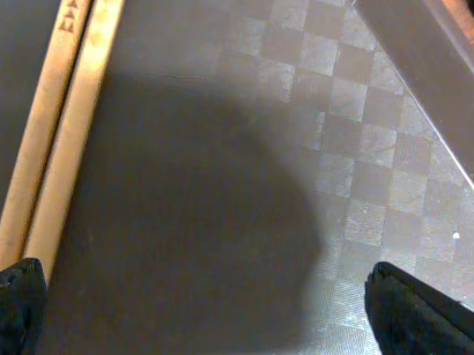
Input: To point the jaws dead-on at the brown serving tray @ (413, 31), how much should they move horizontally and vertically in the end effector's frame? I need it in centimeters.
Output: 6.8 cm to the right and 5.3 cm up
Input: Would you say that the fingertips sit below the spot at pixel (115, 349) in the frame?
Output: no
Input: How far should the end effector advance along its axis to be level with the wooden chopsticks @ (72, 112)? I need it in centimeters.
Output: ~3.2 cm
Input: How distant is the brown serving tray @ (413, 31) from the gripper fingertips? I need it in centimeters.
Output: ~10.3 cm
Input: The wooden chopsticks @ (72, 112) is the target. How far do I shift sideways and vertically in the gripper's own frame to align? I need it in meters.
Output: 0.039 m to the left and 0.033 m up
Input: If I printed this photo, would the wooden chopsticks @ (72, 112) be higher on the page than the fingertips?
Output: yes
